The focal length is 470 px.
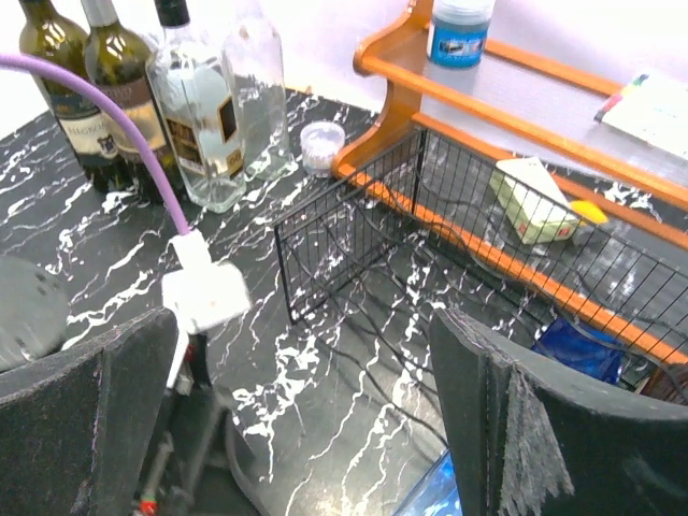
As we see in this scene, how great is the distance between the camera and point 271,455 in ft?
1.342

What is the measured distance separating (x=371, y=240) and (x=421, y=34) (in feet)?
0.871

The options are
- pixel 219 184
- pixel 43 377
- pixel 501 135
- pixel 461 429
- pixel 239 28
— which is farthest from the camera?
pixel 501 135

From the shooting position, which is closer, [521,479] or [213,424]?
[521,479]

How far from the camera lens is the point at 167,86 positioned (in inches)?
18.72

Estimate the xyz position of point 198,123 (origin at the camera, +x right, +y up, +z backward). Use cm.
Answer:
(-15.7, 14.5, -49.7)

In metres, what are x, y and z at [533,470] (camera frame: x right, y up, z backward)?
(0.033, -0.036, -0.080)

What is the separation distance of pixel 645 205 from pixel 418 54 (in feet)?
1.163

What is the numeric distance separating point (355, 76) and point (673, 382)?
598mm

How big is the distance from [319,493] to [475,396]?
0.333 meters

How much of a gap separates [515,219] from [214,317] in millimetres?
415

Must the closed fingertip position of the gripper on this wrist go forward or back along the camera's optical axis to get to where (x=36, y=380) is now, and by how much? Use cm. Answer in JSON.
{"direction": "back", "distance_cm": 6.6}

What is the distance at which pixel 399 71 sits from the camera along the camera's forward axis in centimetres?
52.4

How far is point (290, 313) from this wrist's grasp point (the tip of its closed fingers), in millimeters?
337

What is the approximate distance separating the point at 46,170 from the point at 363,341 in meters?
0.523

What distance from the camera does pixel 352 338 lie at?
48.6 cm

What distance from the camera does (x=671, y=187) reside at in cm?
40.5

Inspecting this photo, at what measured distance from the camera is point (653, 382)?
0.400 m

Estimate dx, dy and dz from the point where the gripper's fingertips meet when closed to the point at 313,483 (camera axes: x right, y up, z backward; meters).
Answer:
(-0.013, -0.174, -0.246)

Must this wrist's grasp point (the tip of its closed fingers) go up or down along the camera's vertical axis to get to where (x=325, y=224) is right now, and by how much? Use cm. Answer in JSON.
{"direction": "up", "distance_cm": 6.2}

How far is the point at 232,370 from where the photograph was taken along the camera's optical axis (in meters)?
0.460

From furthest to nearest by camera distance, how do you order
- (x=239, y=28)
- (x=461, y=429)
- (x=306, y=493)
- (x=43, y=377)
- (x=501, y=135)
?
(x=501, y=135) → (x=239, y=28) → (x=306, y=493) → (x=461, y=429) → (x=43, y=377)

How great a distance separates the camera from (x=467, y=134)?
68.2cm

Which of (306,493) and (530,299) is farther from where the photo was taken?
(530,299)

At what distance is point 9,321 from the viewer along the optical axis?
192 millimetres

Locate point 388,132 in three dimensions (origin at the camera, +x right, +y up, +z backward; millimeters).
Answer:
(63, 179, -672)

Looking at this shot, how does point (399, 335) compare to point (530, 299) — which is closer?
point (399, 335)
